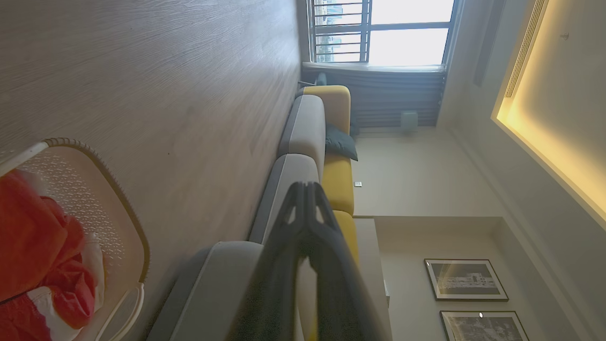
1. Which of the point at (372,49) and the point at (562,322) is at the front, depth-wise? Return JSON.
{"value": "point at (562,322)"}
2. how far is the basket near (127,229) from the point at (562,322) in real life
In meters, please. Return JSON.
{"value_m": 3.08}
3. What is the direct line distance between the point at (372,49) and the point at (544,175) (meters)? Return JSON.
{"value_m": 2.65}
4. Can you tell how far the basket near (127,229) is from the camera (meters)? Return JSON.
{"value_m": 0.47}
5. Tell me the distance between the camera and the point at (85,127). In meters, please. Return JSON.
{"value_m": 0.53}
